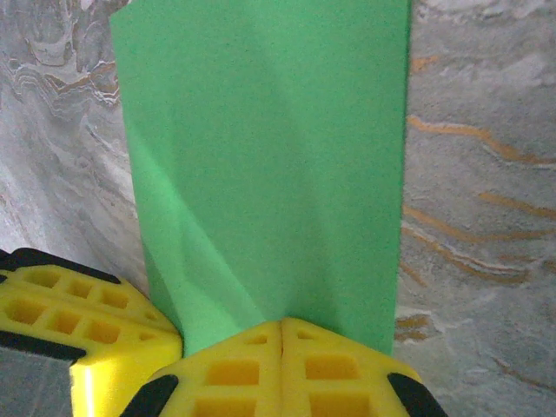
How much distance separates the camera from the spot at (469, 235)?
Maybe 6.2 cm.
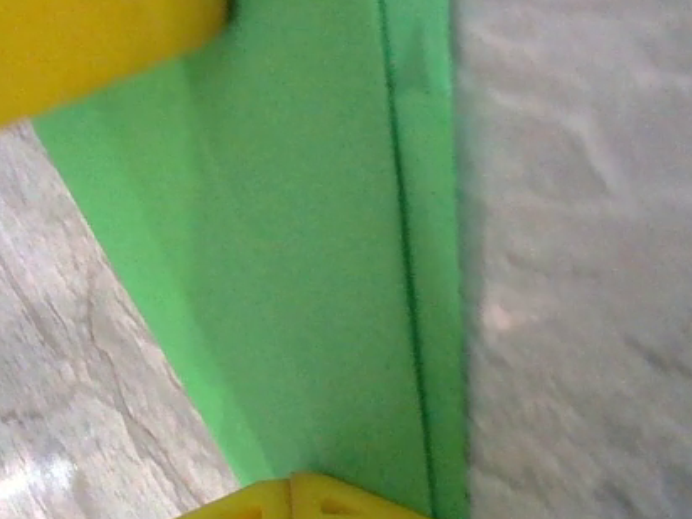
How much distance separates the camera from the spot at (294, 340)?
Maybe 8.7 cm.
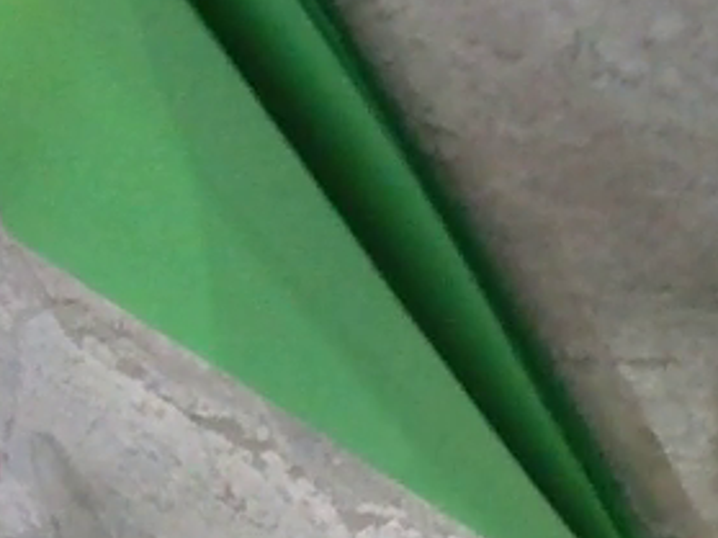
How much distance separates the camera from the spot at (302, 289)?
Maybe 11.7 cm.
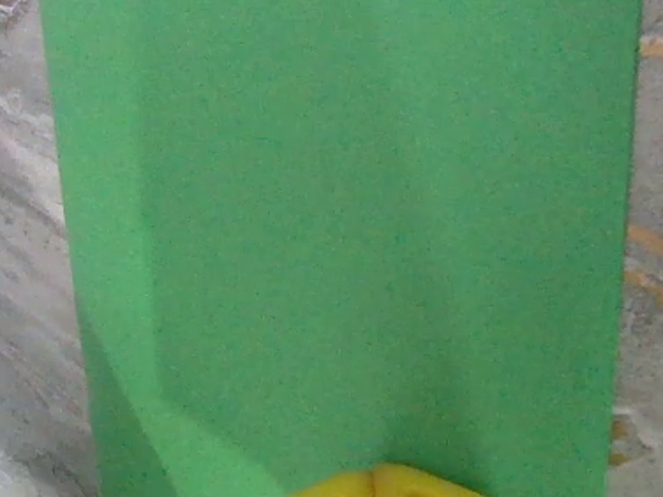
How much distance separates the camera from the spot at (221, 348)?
Maybe 11.0 cm.
